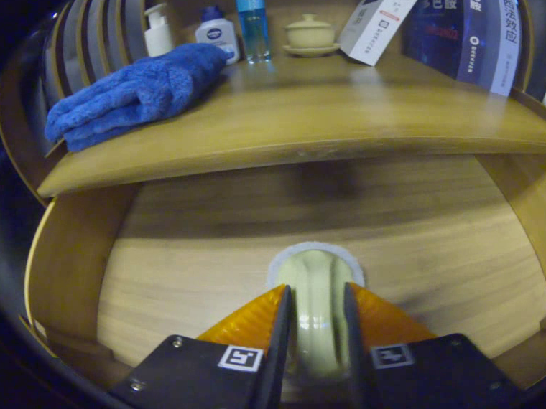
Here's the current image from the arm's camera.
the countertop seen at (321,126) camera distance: 12.4 centimeters
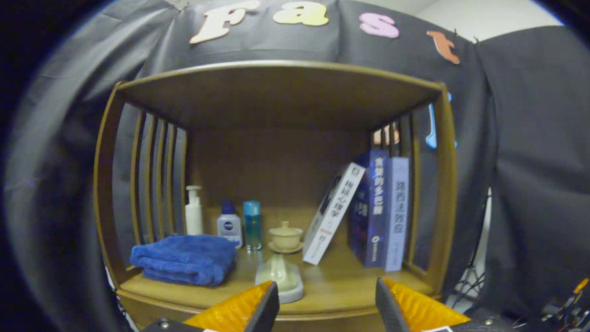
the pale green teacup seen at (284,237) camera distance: 46.7 centimeters
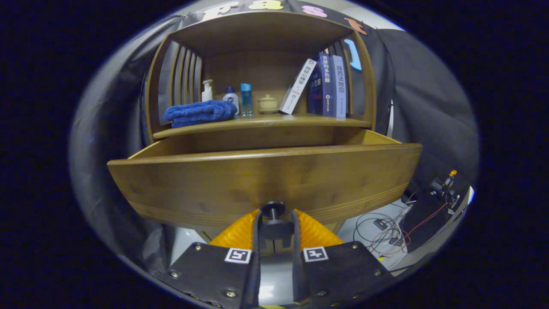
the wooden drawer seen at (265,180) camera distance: 13.3 centimeters
